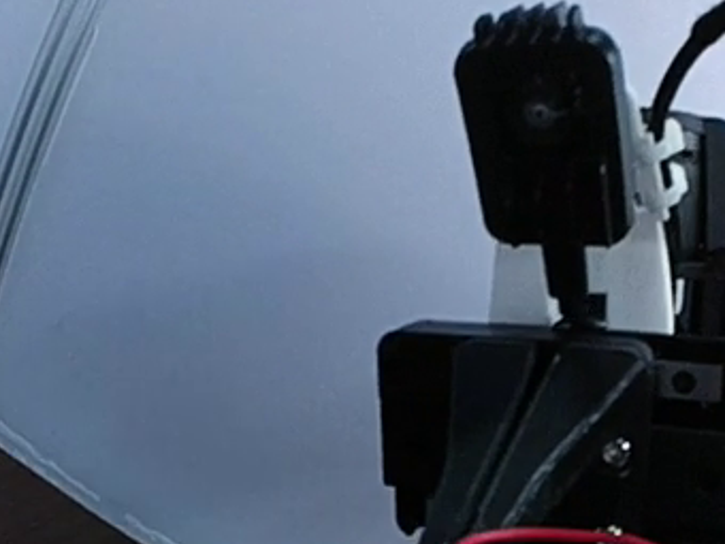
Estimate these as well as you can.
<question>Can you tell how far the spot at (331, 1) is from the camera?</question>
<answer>~22.9 in</answer>
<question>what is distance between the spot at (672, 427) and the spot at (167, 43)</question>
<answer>~22.7 in</answer>
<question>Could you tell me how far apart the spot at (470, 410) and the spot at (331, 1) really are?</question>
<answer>~20.0 in</answer>
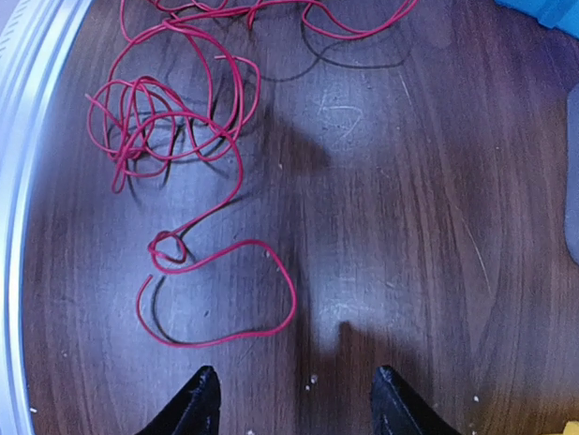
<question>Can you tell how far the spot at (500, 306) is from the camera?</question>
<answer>~5.5 in</answer>
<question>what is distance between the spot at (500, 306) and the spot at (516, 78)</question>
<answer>~5.8 in</answer>
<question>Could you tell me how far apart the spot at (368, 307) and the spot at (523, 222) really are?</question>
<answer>~4.0 in</answer>
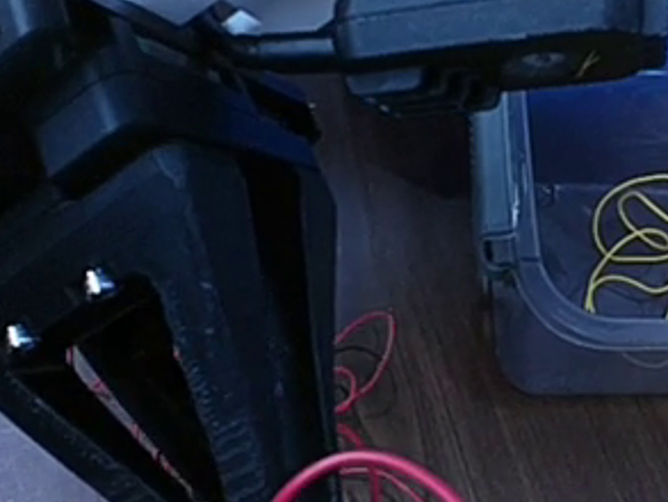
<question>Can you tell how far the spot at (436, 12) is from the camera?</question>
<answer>~4.4 in</answer>
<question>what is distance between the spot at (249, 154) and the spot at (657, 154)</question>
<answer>~13.8 in</answer>
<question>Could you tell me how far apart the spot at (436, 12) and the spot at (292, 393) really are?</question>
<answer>~2.8 in</answer>
